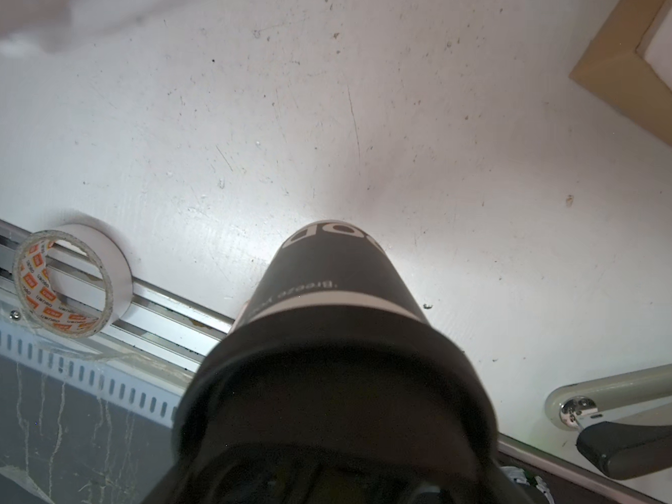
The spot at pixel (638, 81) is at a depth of 191 millimeters.
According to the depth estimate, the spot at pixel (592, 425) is 249 millimeters from the camera.
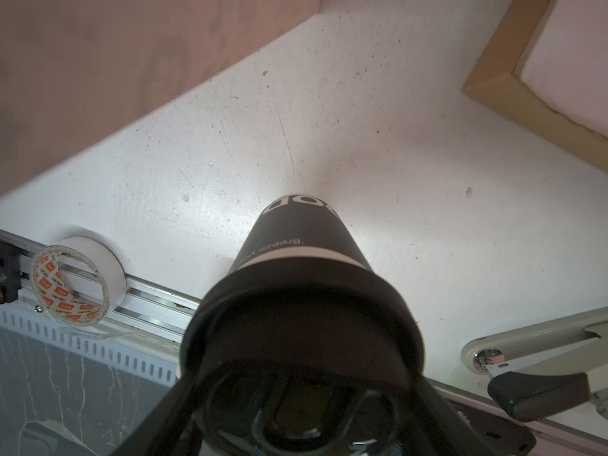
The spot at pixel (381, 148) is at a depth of 220 millimeters.
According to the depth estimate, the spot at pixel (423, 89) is 204 millimeters from the camera.
